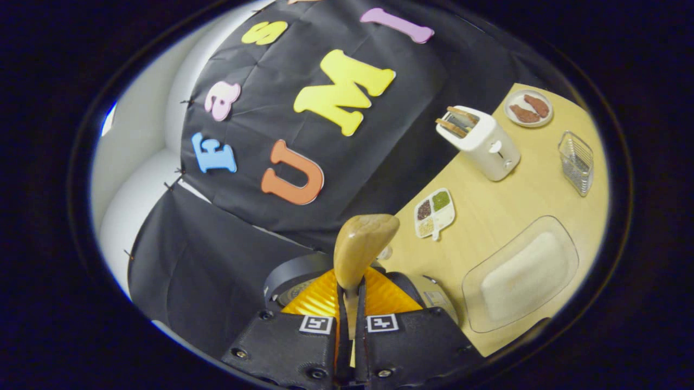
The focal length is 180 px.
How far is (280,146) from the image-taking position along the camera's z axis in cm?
68.9

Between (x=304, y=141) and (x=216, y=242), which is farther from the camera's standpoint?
(x=216, y=242)

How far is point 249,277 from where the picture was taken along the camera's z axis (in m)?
0.86

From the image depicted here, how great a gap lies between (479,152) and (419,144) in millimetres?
352

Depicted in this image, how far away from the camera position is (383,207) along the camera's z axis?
2.641ft

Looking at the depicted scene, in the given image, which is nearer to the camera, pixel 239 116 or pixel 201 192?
pixel 239 116

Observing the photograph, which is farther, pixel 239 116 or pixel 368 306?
pixel 239 116

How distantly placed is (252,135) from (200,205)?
543mm

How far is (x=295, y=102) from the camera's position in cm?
59.0

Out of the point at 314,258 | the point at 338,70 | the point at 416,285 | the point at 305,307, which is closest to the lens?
the point at 305,307

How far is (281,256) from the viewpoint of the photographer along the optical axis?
33.97 inches

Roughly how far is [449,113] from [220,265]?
1.45m

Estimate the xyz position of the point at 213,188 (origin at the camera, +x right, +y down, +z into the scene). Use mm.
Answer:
(-709, -59, 715)

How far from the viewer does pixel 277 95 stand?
0.57 m

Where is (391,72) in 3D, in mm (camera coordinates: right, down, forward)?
(163, -537, 475)

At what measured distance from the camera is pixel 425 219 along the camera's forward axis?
556mm

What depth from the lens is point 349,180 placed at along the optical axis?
0.75 m

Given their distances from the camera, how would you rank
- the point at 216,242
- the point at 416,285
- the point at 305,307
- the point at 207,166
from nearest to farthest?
the point at 305,307
the point at 416,285
the point at 207,166
the point at 216,242

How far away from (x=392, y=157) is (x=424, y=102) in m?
0.30

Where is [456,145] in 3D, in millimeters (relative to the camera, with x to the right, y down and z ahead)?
(275, -150, 359)

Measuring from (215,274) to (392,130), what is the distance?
55.42 inches

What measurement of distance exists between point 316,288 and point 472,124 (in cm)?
49.6

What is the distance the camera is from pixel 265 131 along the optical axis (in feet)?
2.12
